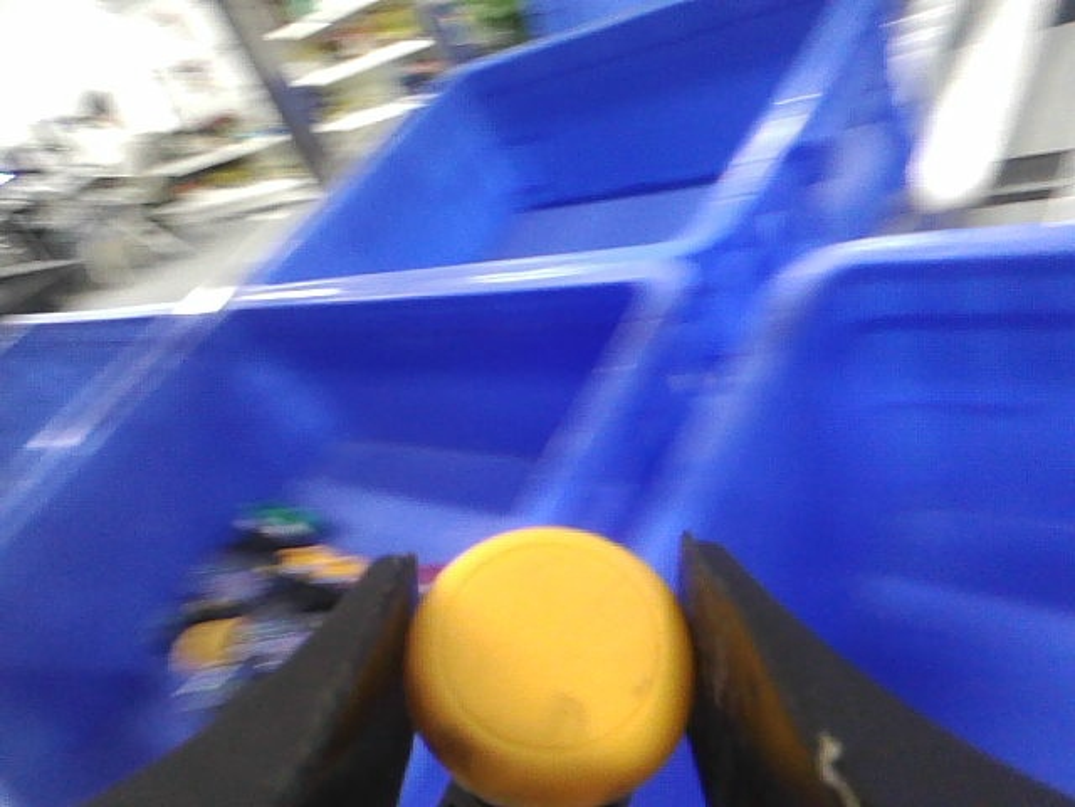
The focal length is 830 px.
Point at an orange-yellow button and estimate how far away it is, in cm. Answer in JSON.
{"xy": [550, 668], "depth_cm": 10.0}
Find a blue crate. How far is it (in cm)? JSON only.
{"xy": [882, 458], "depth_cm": 38.8}
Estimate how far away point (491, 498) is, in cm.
57.6
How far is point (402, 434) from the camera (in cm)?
65.3
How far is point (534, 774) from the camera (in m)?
0.093
